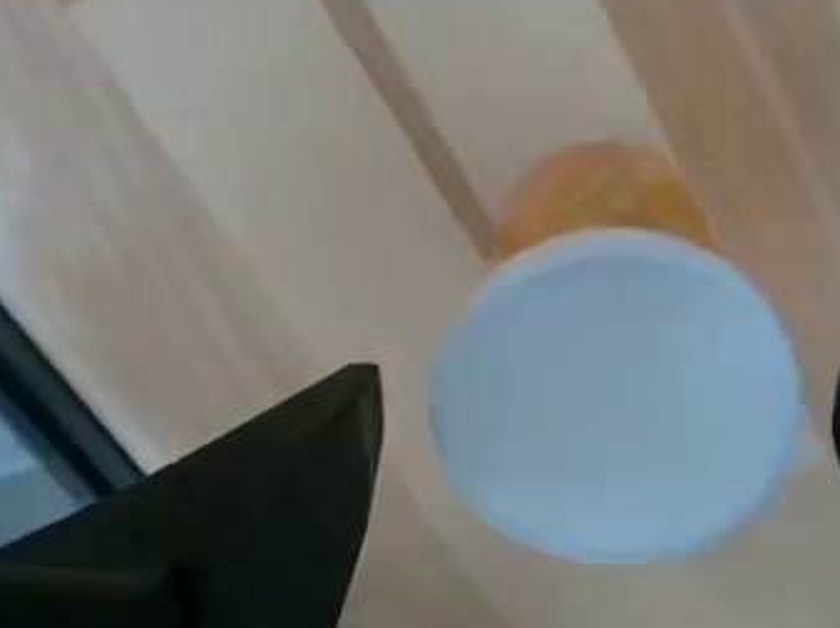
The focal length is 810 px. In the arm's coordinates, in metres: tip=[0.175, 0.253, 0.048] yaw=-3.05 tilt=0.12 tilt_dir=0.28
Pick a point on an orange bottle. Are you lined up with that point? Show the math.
Orange bottle: at (610, 393)
Going straight down, the gripper lands at: (614, 397)
Error right in the image ≈ 0.000 m
Error up in the image ≈ 0.007 m
Image right, in the arm's axes = (cos(yaw), sin(yaw)) = (cos(-3.05), sin(-3.05)) = (-0.996, -0.091)
Image up, in the arm's axes = (-sin(yaw), cos(yaw)) = (0.091, -0.996)
Move = error right * image right + error up * image up = 0.000 * (-0.996, -0.091) + 0.007 * (0.091, -0.996) = (0.001, -0.007) m
Goal = tip + move = (0.175, 0.253) + (0.001, -0.007) = (0.176, 0.246) m
Distance to move = sqrt(0.001^2 + (-0.007)^2) = 0.007 m
Lined up (within 0.02 m)? 0.007 < 0.02, so yes
